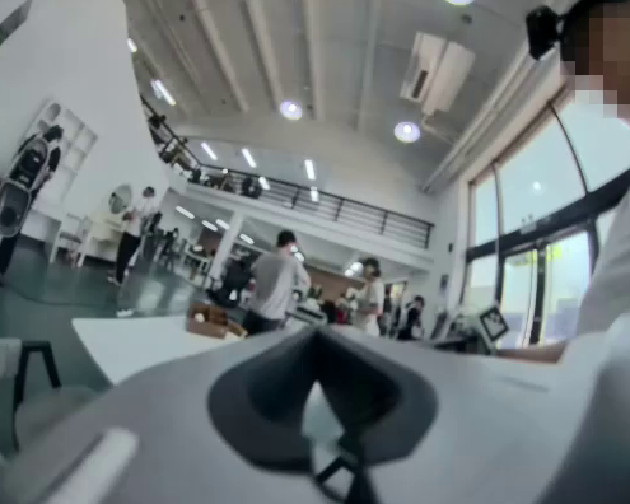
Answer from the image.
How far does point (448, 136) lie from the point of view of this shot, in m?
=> roughly 3.327 m
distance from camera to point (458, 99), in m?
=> roughly 2.704 m
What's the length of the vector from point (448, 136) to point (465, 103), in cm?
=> roughly 82.0 cm
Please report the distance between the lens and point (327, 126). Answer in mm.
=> roughly 5233 mm
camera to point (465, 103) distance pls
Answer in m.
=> roughly 2.693 m
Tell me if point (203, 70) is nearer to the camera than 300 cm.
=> no
